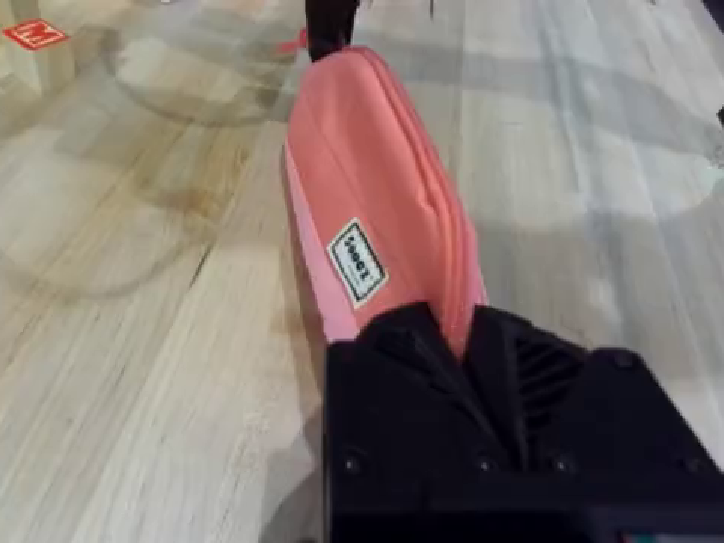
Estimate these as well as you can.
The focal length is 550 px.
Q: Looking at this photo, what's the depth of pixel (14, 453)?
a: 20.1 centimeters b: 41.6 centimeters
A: a: 20.1 centimeters
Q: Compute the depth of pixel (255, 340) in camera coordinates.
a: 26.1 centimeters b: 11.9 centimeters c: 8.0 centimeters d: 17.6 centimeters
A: a: 26.1 centimeters
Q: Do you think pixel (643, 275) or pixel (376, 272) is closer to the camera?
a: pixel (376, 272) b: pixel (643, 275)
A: a: pixel (376, 272)
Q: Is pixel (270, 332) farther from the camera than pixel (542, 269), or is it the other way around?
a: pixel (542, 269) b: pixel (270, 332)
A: a: pixel (542, 269)
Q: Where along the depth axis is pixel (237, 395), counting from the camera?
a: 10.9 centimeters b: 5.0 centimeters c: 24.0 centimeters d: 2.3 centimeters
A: c: 24.0 centimeters
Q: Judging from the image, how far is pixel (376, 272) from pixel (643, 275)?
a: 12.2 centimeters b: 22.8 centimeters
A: b: 22.8 centimeters
